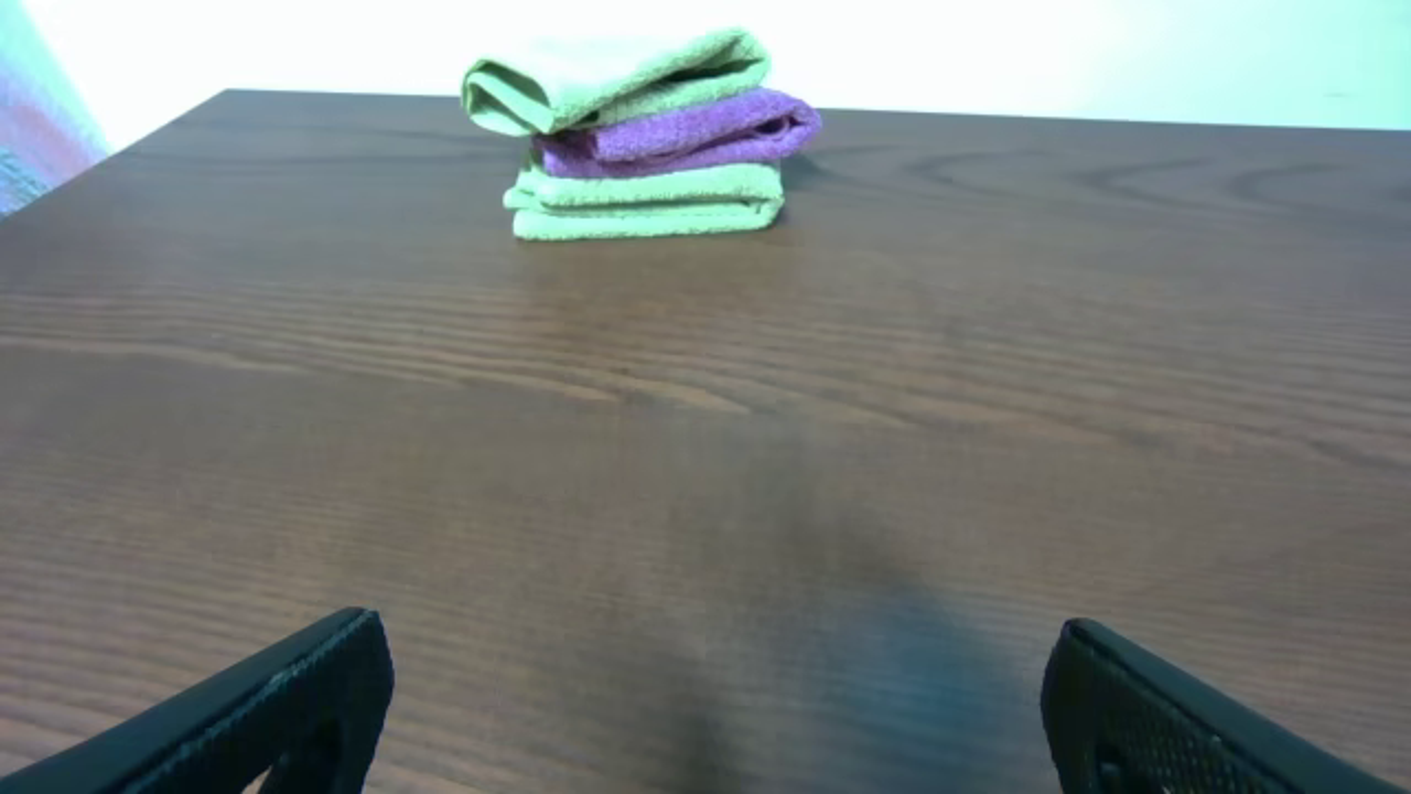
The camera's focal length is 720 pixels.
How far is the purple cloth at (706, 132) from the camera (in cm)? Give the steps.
Real size ~ 16.2 cm
Endpoints: (543, 156), (818, 117)
Apparent size = sqrt((818 - 543)**2 + (156 - 117)**2) = 278 px
Distance from the camera = focal length * real size / apparent size = 720 * 16.2 / 278 = 42.0 cm
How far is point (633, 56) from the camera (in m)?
0.381
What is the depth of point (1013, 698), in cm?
22.5
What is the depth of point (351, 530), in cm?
27.9
